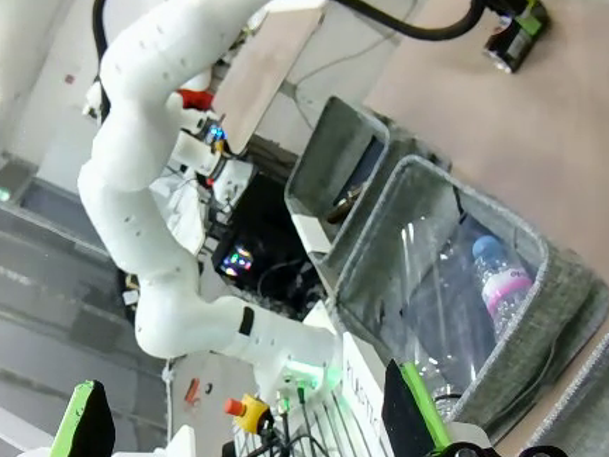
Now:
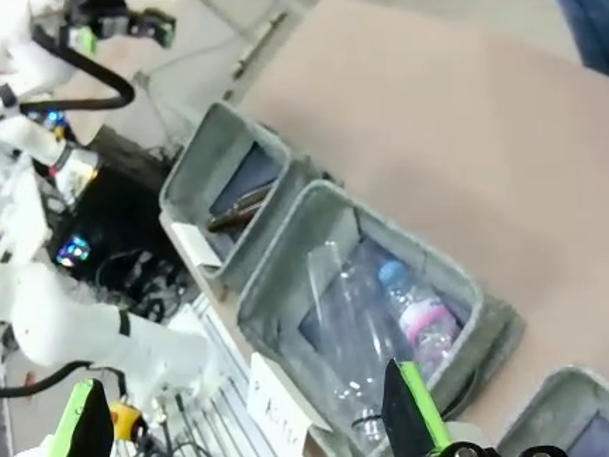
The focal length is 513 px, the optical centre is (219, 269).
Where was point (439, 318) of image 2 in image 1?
[521, 288]
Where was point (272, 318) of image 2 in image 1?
[374, 302]
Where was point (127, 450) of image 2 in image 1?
[254, 442]
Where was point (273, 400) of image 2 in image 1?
[359, 379]
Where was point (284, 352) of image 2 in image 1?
[384, 336]
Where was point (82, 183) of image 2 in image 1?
[237, 192]
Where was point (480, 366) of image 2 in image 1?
[558, 340]
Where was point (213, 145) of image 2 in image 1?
[332, 138]
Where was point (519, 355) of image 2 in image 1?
[606, 330]
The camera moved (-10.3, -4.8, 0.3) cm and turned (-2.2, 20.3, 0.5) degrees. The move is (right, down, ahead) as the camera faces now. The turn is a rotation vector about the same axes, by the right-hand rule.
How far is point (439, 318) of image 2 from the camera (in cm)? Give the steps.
Match in image 1: (521, 288)
Lens distortion: too large to triangulate
Depth ≈ 46.5 cm
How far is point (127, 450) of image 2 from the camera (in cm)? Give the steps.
Match in image 1: (254, 442)
Lens distortion: too large to triangulate
Depth ≈ 102.4 cm
